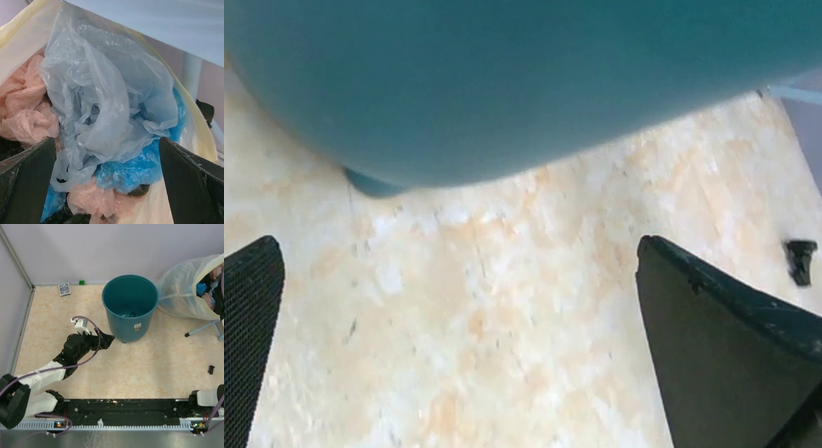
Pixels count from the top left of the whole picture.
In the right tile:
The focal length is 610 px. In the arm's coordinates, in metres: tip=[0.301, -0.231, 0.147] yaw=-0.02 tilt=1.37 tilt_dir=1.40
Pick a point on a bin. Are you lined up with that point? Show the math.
Bin: at (458, 32)
Going straight down, the gripper lands at: (259, 335)
Gap right in the picture ≈ -0.003 m
Gap up in the picture ≈ 0.064 m
Picture right, in the arm's axes = (cos(yaw), sin(yaw)) = (cos(-0.02), sin(-0.02)) = (1.000, -0.020)
Picture up, in the arm's axes = (-sin(yaw), cos(yaw)) = (0.020, 1.000)
Move = gap right × picture right + gap up × picture up = -0.003 × (1.000, -0.020) + 0.064 × (0.020, 1.000) = (-0.002, 0.064) m
New position = tip + move = (0.301, -0.231) + (-0.002, 0.064) = (0.299, -0.167) m
Distance to move = √((-0.002)² + 0.064²) = 0.064 m
Lined up (within 0.02 m)? 0.064 ≥ 0.02, so no
